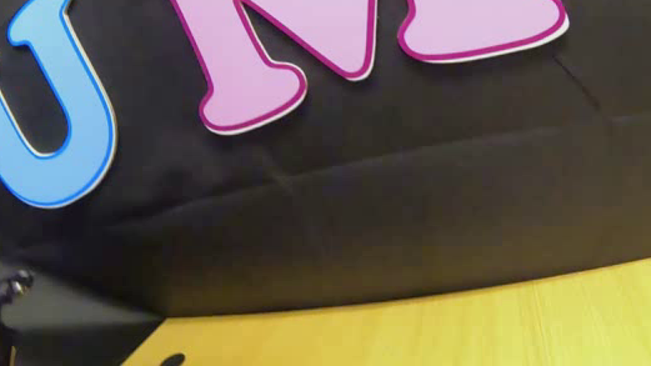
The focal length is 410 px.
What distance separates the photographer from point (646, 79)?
0.273 meters

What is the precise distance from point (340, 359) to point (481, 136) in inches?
12.74

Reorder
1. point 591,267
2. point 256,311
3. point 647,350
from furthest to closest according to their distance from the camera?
point 256,311 > point 591,267 > point 647,350

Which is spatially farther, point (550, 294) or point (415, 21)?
point (550, 294)

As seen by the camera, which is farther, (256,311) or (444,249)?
(256,311)

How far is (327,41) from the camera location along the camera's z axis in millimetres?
339

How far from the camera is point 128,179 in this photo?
17.84 inches

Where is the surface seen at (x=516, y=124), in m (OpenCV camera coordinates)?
(0.172, -0.066, 0.333)

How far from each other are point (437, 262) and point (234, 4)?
37.9 centimetres

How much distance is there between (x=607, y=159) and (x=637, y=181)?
0.050 m

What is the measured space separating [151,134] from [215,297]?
0.294m

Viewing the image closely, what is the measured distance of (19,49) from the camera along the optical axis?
0.393 m

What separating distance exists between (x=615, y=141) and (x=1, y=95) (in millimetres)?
745

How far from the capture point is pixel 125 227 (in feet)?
1.631

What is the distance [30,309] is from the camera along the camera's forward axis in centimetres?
57.1

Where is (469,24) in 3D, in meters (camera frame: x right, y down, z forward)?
(0.119, -0.158, 0.303)

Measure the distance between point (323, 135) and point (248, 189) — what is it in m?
0.112

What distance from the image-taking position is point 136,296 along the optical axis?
1.932 feet

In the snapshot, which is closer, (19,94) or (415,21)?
(415,21)

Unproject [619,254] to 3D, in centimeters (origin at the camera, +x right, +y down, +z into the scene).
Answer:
(34.6, 7.8, 37.3)

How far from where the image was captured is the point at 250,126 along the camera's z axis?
0.391m

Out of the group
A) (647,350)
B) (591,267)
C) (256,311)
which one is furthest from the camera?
(256,311)

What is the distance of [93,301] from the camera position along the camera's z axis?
2.006 feet
